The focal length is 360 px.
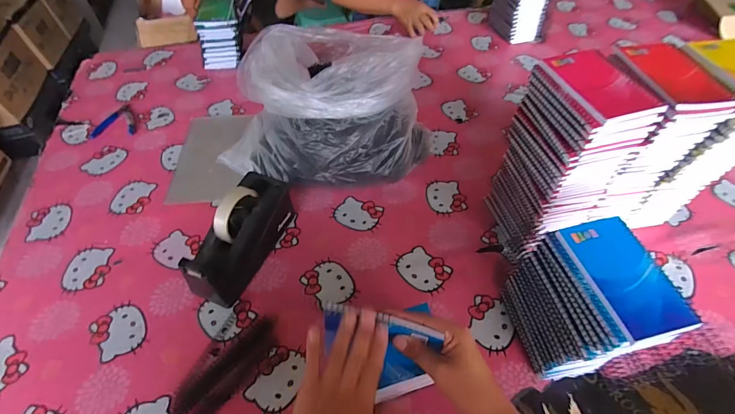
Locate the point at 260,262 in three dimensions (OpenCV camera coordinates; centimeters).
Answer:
(-18.1, 9.4, 61.3)

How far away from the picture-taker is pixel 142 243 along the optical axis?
646 mm

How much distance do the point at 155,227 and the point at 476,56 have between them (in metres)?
0.93

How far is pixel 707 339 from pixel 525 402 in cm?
22.6

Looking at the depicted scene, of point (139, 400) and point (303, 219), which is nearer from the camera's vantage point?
point (139, 400)

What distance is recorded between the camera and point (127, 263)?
0.63 m

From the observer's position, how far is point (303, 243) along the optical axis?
2.120 ft

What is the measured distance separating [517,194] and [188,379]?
0.57 m

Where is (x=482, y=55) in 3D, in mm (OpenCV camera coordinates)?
(333, -440, 1051)

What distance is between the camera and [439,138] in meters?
0.82

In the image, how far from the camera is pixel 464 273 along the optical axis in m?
0.61

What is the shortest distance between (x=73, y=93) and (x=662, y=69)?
4.109ft

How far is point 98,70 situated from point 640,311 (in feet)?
4.35

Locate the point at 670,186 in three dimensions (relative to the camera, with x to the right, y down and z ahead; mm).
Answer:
(461, -32, 551)

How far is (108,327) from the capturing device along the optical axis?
559 millimetres

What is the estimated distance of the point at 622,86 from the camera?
0.44m

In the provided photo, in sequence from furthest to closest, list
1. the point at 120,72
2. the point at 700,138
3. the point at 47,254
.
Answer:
the point at 120,72 > the point at 47,254 > the point at 700,138

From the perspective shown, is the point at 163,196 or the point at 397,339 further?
the point at 163,196

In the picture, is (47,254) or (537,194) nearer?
(537,194)

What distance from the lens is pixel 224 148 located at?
0.80 m

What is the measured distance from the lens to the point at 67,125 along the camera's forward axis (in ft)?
2.86

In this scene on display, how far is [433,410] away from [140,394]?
40.1cm

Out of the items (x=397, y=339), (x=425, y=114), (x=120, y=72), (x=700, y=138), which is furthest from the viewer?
(x=120, y=72)
